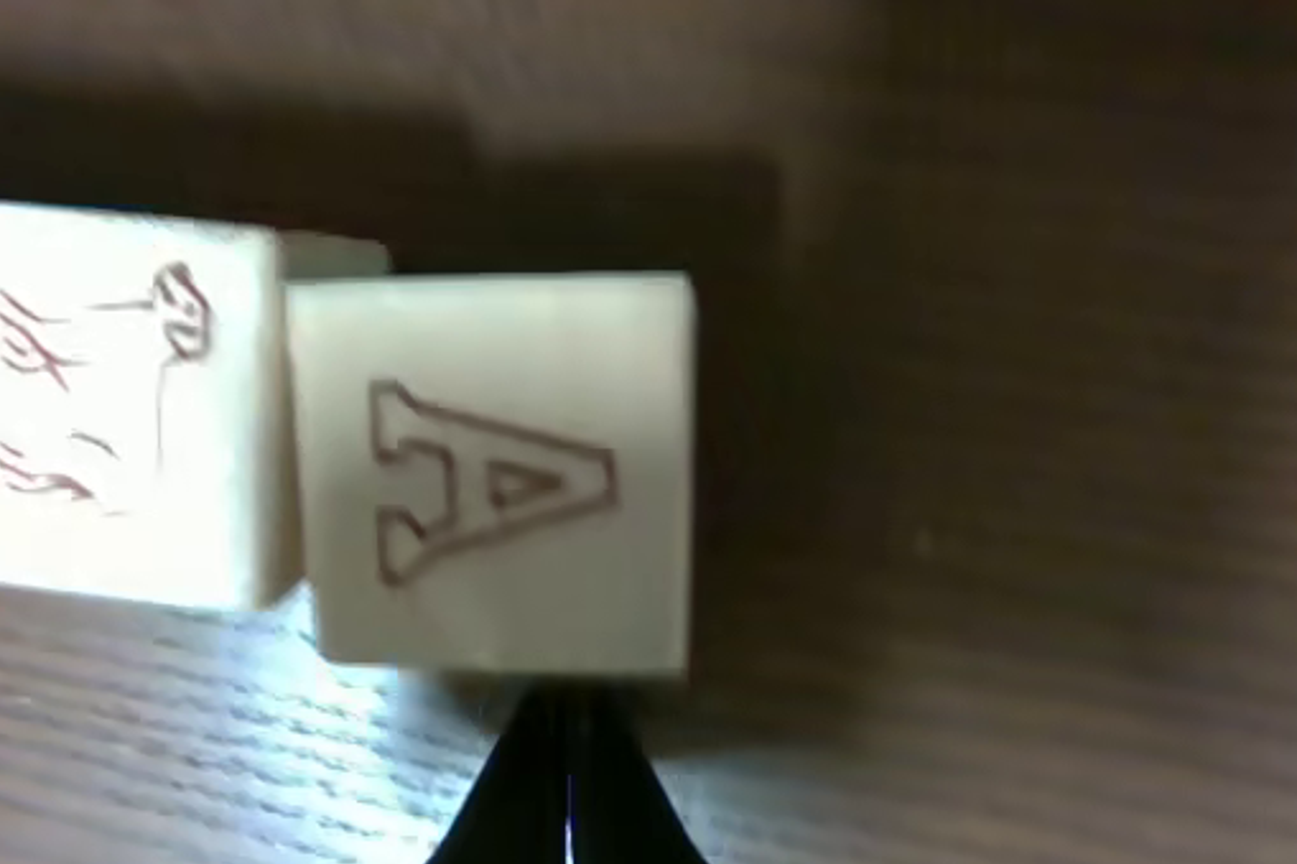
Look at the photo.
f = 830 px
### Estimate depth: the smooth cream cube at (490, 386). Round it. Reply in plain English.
The camera sees the smooth cream cube at (490, 386) at a depth of 6 centimeters.

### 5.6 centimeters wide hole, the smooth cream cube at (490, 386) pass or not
yes

